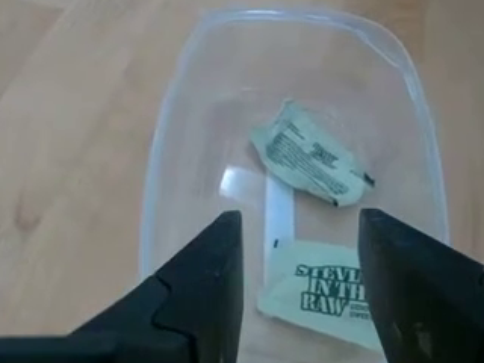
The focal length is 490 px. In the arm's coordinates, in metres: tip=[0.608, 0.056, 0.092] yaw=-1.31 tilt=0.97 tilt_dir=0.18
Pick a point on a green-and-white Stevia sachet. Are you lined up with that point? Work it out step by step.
Green-and-white Stevia sachet: pixel (313, 294)
Spot straight below the gripper: (255, 322)
Error right in the picture ≈ 0.020 m
Error up in the picture ≈ 0.007 m
Picture right, in the arm's axes = (cos(yaw), sin(yaw)) = (cos(-1.31), sin(-1.31)) = (0.258, -0.966)
Picture up, in the arm's axes = (-sin(yaw), cos(yaw)) = (0.966, 0.258)
Move = error right × picture right + error up × picture up = 0.020 × (0.258, -0.966) + 0.007 × (0.966, 0.258) = (0.012, -0.018) m
New position = tip + move = (0.608, 0.056) + (0.012, -0.018) = (0.620, 0.038) m
Length of the move = √(0.012² + (-0.018)²) = 0.022 m
Lined up (within 0.02 m)? 0.022 ≥ 0.02, so no
